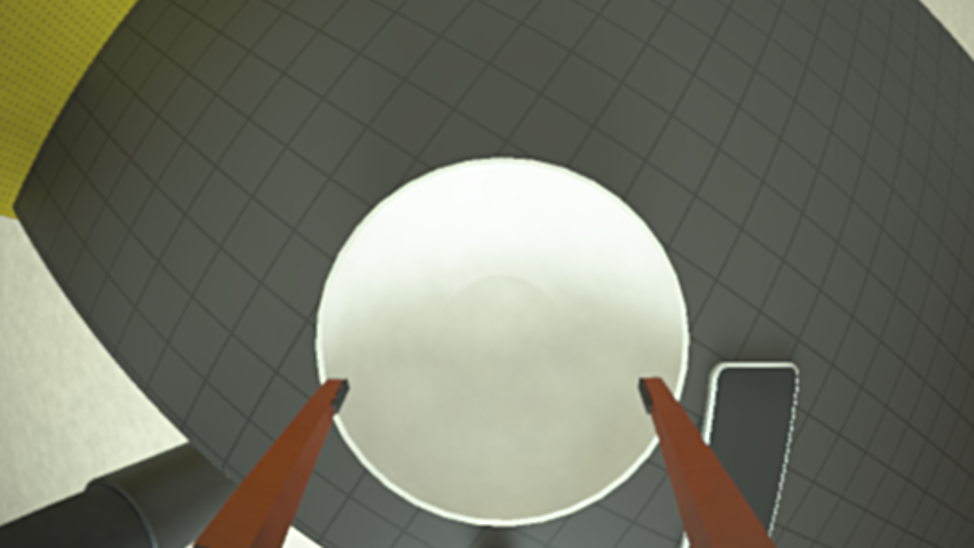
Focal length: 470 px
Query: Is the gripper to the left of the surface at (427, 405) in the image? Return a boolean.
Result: False
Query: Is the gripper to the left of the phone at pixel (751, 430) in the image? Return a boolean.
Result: True
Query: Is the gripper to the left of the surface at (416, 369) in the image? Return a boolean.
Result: False
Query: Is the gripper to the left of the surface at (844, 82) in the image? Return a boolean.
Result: True
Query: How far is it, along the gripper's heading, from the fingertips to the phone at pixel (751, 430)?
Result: Approximately 9.3 cm.
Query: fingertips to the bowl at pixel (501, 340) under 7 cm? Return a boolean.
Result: False
